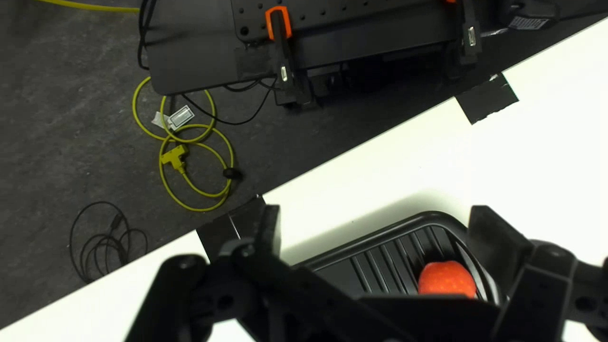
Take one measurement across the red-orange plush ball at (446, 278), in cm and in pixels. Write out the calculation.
Actual span ≈ 5.0 cm
Edges: (420, 276), (473, 280)
Span in the image = √((473 - 420)² + (280 - 276)²) = 53 px
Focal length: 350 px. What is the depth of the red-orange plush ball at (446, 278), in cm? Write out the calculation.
Depth = focal length · actual span / span in the image = 350 · 5.0 / 53 = 33.0 cm
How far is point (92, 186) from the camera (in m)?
1.485
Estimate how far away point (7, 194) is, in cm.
157.9
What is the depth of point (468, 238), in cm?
15.9
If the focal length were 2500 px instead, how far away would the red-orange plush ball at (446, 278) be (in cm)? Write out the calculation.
Depth = focal length · actual span / span in the image = 2500 · 5.0 / 53 = 235.8 cm
